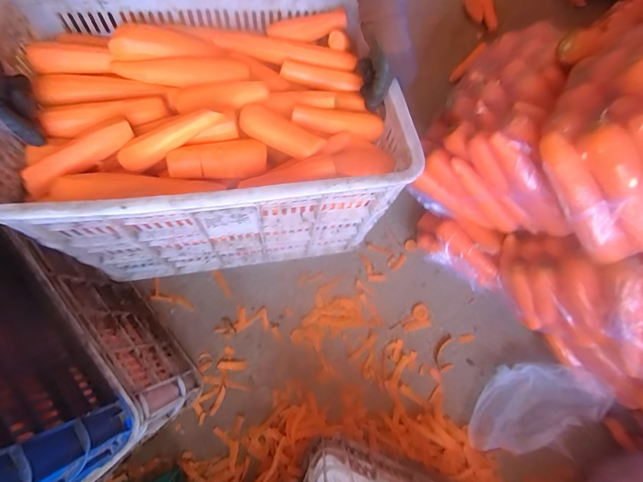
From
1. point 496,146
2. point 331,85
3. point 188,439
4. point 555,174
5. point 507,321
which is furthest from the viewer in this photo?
point 507,321

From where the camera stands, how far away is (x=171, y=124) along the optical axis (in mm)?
391

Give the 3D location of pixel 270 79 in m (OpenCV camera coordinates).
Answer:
(-0.078, -0.247, 0.472)

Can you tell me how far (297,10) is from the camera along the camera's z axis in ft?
1.655

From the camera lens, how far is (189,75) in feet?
1.468

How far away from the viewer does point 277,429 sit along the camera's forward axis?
26.35 inches

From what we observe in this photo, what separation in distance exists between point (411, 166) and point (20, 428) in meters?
0.512

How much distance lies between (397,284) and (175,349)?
54.2 centimetres

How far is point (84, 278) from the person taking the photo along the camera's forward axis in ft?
1.941

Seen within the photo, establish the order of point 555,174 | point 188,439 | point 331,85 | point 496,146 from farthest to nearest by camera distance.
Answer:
1. point 188,439
2. point 331,85
3. point 496,146
4. point 555,174

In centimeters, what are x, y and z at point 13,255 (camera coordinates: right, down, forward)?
(-47.0, 2.2, 47.1)

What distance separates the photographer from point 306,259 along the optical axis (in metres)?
0.775

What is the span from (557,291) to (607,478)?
475mm

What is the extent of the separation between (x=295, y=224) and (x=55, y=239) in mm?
317

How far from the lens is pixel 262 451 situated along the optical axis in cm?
67.2

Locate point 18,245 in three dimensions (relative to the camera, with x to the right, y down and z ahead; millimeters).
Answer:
(-482, 8, 492)

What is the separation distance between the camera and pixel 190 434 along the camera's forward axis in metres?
0.678

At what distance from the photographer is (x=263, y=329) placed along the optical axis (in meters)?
0.729

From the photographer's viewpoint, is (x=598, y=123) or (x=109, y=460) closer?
(x=598, y=123)

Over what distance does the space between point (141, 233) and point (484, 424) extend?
790 mm

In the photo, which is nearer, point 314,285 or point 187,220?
point 187,220

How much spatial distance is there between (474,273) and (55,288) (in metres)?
0.760

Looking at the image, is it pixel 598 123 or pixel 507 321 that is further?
pixel 507 321
